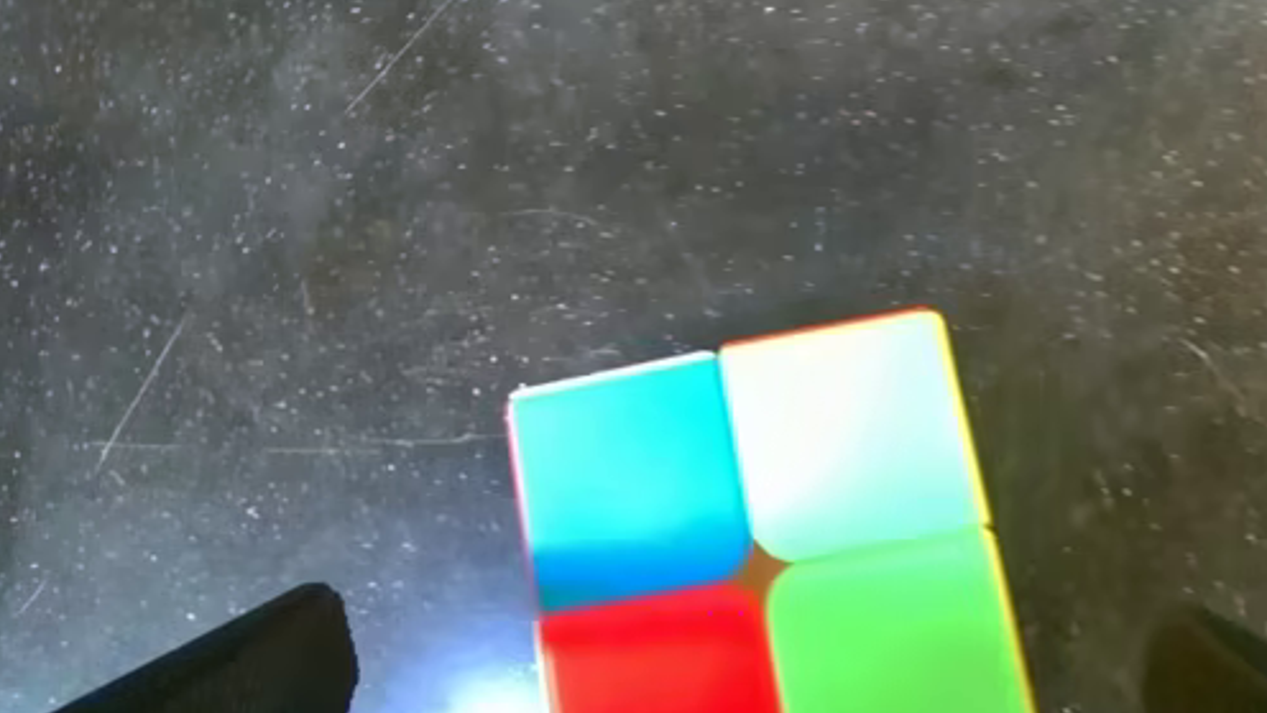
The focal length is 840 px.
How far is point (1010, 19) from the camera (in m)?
0.153
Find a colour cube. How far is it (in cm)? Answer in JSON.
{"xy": [785, 665], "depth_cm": 8.7}
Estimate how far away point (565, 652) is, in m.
0.089
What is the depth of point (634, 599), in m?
0.090
